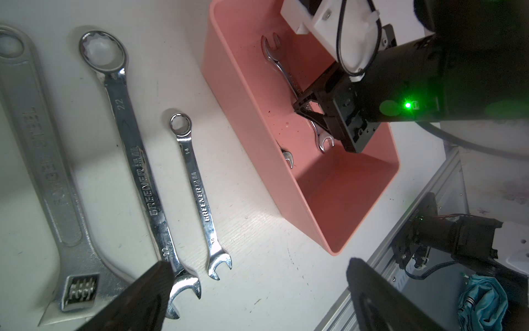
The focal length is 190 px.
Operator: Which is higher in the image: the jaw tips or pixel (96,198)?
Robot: pixel (96,198)
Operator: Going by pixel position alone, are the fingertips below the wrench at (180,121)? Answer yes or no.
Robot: yes
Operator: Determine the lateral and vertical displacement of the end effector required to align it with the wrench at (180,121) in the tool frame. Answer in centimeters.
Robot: left: 8.3 cm; up: 3.8 cm
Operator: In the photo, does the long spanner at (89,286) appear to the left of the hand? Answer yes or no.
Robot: yes
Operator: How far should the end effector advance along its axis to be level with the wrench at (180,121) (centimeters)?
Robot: 12.6 cm
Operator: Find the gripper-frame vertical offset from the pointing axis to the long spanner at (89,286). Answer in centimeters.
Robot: down: 6.7 cm
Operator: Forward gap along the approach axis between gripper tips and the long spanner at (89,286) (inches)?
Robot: 1.2 in
